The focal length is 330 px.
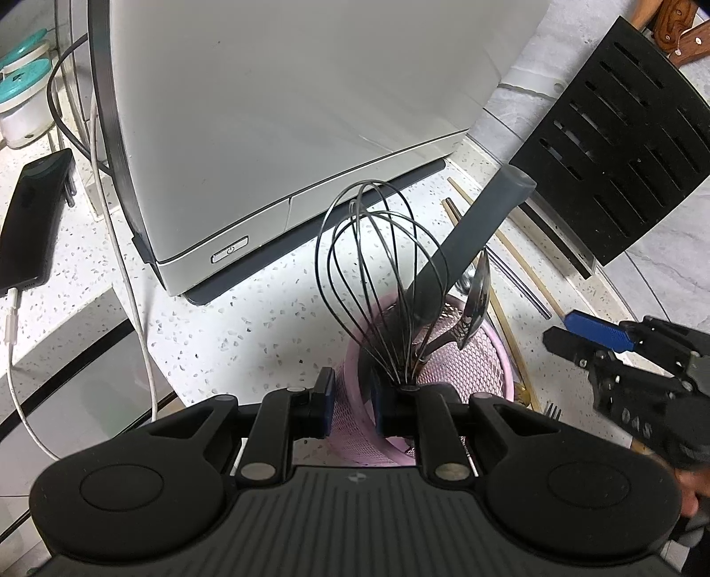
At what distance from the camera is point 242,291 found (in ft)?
0.783

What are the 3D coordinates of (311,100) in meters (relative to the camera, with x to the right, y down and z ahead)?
(-0.023, -0.099, 0.147)

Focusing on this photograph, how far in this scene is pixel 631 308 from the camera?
33.4cm

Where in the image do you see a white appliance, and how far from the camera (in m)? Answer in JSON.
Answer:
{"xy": [275, 111], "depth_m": 0.136}

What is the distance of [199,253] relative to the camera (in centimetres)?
18.1

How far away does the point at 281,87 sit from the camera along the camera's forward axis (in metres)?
0.125

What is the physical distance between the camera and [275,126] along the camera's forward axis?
0.146 meters

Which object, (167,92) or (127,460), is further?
(167,92)

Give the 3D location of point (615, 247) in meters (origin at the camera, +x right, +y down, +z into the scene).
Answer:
(0.282, -0.052, 0.276)

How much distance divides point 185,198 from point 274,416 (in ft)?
0.372

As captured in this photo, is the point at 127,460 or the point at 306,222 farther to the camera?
the point at 306,222

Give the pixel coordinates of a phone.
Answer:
(33, 222)

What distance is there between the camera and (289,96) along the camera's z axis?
0.438ft

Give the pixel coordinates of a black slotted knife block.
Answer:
[621, 137]

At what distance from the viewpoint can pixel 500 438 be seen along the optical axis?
0.223 ft

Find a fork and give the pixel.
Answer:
(552, 410)

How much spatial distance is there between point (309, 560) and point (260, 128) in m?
0.162

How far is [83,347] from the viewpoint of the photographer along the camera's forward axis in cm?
21.5

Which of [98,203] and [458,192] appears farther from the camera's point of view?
[458,192]

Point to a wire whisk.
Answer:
(377, 275)

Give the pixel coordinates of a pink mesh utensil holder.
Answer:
[466,368]

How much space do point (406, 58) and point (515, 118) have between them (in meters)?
0.242

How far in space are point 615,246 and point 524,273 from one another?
117 millimetres
